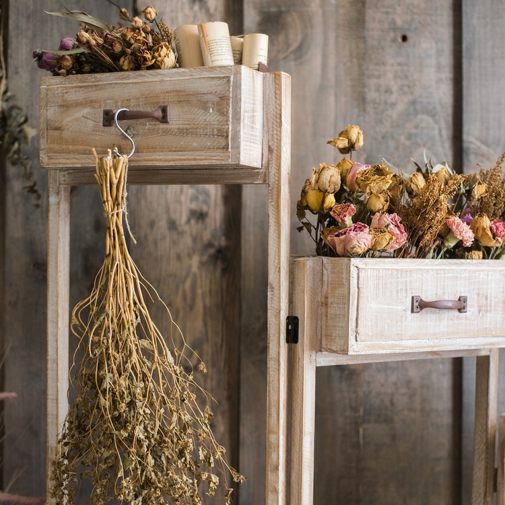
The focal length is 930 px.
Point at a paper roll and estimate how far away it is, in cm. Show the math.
Pixel: (215, 44)
Endpoints: (211, 21), (220, 64)
Span in the image = sqrt((220 - 211)**2 + (64 - 21)**2) = 44 px
Real span ~ 6.7 cm
Depth = focal length * real span / span in the image = 930 * 6.7 / 44 = 141.6 cm
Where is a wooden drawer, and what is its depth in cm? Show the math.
Pixel: (177, 142)
Endpoints: (42, 118), (262, 116)
Span in the image = sqrt((262 - 42)**2 + (118 - 116)**2) = 220 px
Real span ~ 32.3 cm
Depth = focal length * real span / span in the image = 930 * 32.3 / 220 = 136.5 cm
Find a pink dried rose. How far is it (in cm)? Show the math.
Pixel: (350, 240)
Endpoints: (328, 245), (370, 235)
Span in the image = sqrt((370 - 328)**2 + (245 - 235)**2) = 43 px
Real span ~ 6.4 cm
Depth = focal length * real span / span in the image = 930 * 6.4 / 43 = 138.4 cm
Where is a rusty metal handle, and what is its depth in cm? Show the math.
Pixel: (137, 115)
Endpoints: (103, 117), (169, 113)
Span in the image = sqrt((169 - 103)**2 + (117 - 113)**2) = 66 px
Real span ~ 9.7 cm
Depth = focal length * real span / span in the image = 930 * 9.7 / 66 = 136.7 cm
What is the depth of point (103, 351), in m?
1.330
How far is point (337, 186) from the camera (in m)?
1.452
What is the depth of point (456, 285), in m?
1.428
